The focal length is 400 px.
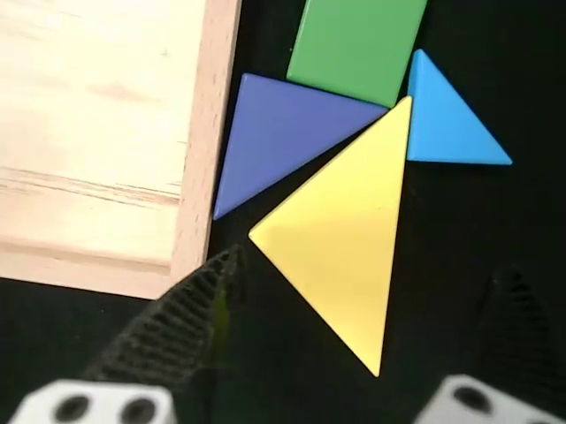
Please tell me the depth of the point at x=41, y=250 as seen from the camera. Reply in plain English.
The depth is 141mm.

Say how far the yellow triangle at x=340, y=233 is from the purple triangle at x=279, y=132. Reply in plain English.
roughly 40mm

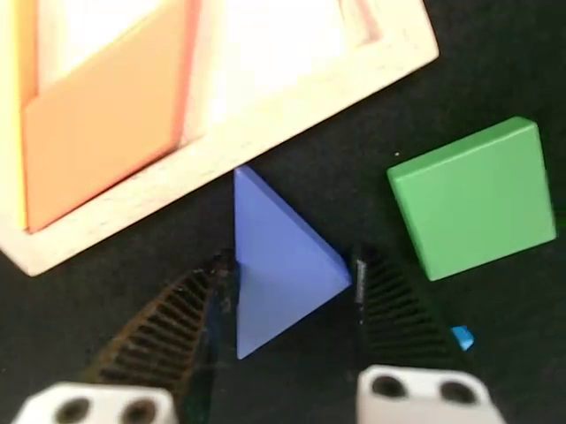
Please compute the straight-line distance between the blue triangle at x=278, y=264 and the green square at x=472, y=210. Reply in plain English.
My estimate is 55mm.

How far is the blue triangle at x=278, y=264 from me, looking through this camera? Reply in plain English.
Depth: 118mm.

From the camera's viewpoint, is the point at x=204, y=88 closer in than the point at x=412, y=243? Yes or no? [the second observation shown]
yes

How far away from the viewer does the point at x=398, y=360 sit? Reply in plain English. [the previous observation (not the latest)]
152mm or so.

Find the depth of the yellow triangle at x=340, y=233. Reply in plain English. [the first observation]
The yellow triangle at x=340, y=233 sits about 139mm away.

